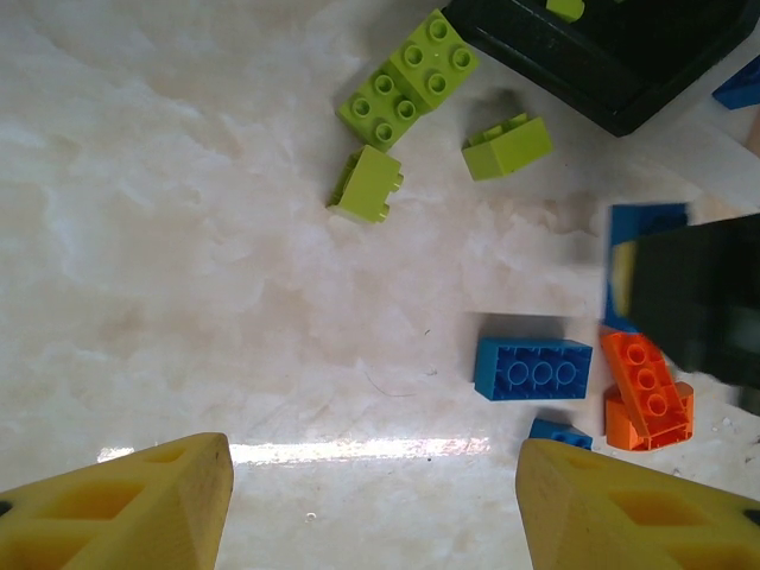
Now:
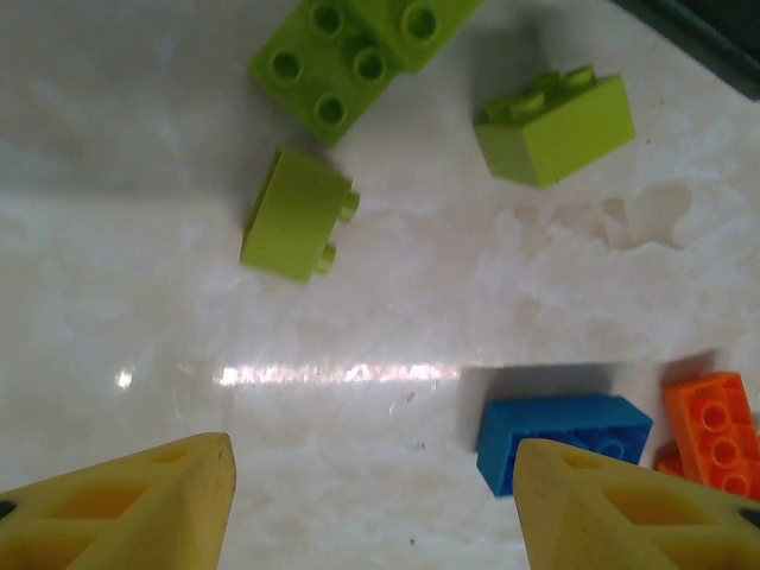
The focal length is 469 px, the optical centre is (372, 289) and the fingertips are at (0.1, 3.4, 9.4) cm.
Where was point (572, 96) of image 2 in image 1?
[516, 126]
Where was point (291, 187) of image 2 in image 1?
[369, 165]
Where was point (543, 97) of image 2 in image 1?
[500, 127]
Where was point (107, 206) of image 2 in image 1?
[248, 185]
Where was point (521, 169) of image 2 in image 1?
[491, 166]
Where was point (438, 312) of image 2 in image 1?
[444, 270]
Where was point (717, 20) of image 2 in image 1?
[589, 92]
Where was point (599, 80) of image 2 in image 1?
[529, 119]
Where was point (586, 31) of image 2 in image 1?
[524, 101]
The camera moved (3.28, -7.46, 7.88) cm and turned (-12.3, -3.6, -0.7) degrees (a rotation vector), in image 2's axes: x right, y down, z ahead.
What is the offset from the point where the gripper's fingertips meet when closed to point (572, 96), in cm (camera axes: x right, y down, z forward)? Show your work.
Match in image 1: (516, 126)
Lens distortion: small
Without the rotation = (516, 126) rotated by (12.3, 3.6, 0.7) degrees = (570, -1)
Disparity in y = -1 − 96 = -97 px
Pixels from centre = -1 − 289 = -290 px
Depth = (focal length × move down − pixels from centre × move ahead) ÷ disparity = (469 × (-7.46) − (-290) × 7.88) ÷ (-97) = (-3498.74 − (-2285.2)) ÷ (-97) = -1213.54 ÷ (-97) = 12.5 cm
Right of the camera = (x − centre x) × depth ÷ focal length = (572 − 372) × 12.5 ÷ 469 = 5.3 cm
Down from the camera = (y − centre y) × depth ÷ focal length = (96 − 289) × 12.5 ÷ 469 = -5.1 cm
Offset = (right, down, depth) − fingertips = (5.3, -5.1, 12.5) − (0.1, 3.4, 9.4) = (5.2, -8.5, 3.1) cm
Between the fingers? no
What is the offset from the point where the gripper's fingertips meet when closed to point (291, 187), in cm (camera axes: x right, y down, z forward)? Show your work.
Match in image 1: (369, 165)
Lens distortion: small
Without the rotation = (369, 165) rotated by (12.3, 3.6, 0.7) degrees = (402, 49)
Disparity in y = 49 − 187 = -138 px
Pixels from centre = 49 − 289 = -240 px
Depth = (focal length × move down − pixels from centre × move ahead) ÷ disparity = (469 × (-7.46) − (-240) × 7.88) ÷ (-138) = (-3498.74 − (-1891.2)) ÷ (-138) = -1607.54 ÷ (-138) = 11.6 cm
Right of the camera = (x − centre x) × depth ÷ focal length = (291 − 372) × 11.6 ÷ 469 = -2.0 cm
Down from the camera = (y − centre y) × depth ÷ focal length = (187 − 289) × 11.6 ÷ 469 = -2.5 cm
Offset = (right, down, depth) − fingertips = (-2.0, -2.5, 11.6) − (0.1, 3.4, 9.4) = (-2.1, -5.9, 2.2) cm
Between the fingers? no
